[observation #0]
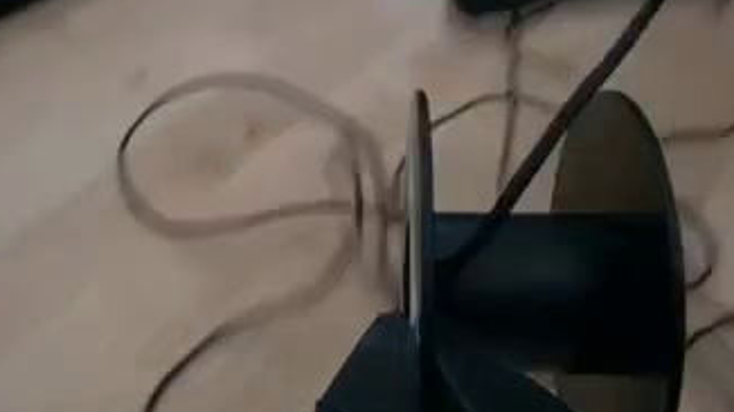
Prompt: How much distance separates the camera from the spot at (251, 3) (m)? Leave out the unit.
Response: 0.407

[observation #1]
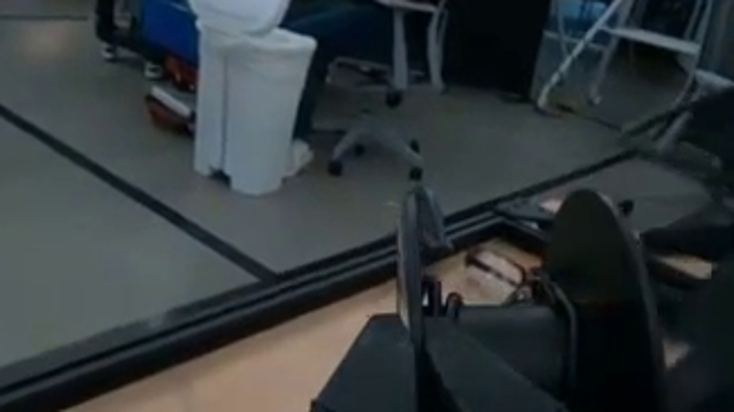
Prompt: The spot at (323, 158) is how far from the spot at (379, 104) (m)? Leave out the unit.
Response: 0.756

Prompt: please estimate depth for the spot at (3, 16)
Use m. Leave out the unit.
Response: 4.595

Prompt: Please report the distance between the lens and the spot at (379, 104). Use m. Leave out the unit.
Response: 3.907

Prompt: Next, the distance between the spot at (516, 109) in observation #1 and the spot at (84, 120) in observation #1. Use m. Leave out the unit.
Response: 2.693

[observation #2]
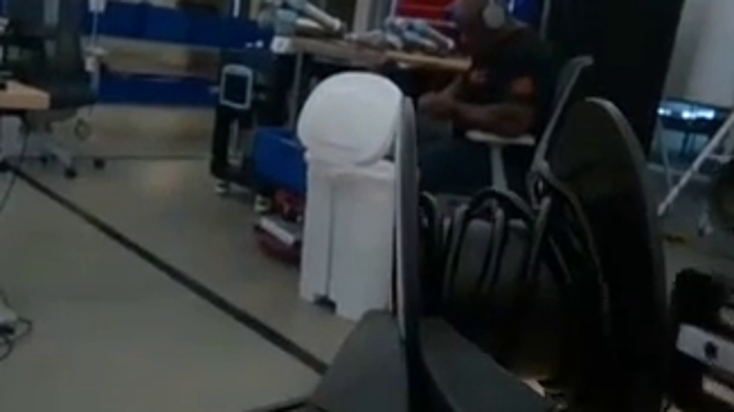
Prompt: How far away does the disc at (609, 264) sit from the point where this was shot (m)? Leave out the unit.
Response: 0.126

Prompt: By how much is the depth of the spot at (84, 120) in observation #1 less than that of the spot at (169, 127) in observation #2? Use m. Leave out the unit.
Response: 2.147

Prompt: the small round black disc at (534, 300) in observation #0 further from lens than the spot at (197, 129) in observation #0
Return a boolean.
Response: false

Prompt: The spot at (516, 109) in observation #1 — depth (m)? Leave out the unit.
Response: 4.706

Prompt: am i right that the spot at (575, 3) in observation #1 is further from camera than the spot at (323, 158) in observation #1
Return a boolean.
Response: true

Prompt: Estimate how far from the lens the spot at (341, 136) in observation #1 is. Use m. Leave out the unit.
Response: 3.462

